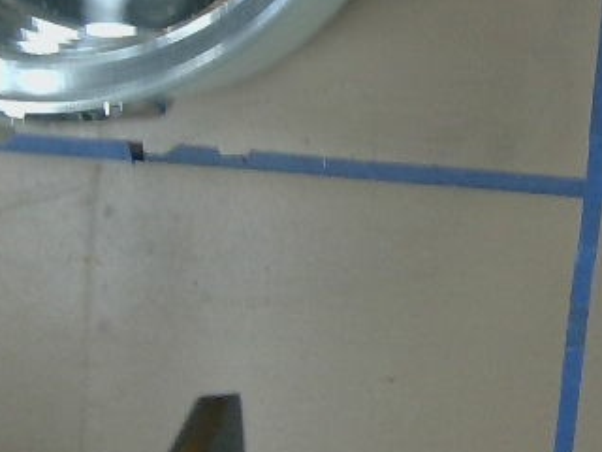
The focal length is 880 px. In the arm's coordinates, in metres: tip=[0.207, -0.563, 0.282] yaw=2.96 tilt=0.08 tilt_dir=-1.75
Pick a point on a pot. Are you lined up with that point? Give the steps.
Pot: at (249, 0)
Spot straight below the gripper: (438, 199)
Gap right in the picture ≈ -0.066 m
Gap up in the picture ≈ 0.090 m
Picture right, in the arm's axes = (cos(yaw), sin(yaw)) = (cos(2.96), sin(2.96)) = (-0.984, 0.181)
Picture up, in the arm's axes = (-sin(yaw), cos(yaw)) = (-0.181, -0.984)
Move = gap right · picture right + gap up · picture up = -0.066 · (-0.984, 0.181) + 0.090 · (-0.181, -0.984) = (0.049, -0.101) m
Target = tip + move = (0.207, -0.563) + (0.049, -0.101) = (0.256, -0.664) m
Length of the move = √(0.049² + (-0.101)²) = 0.112 m
Lined up (within 0.02 m)? 0.112 ≥ 0.02, so no
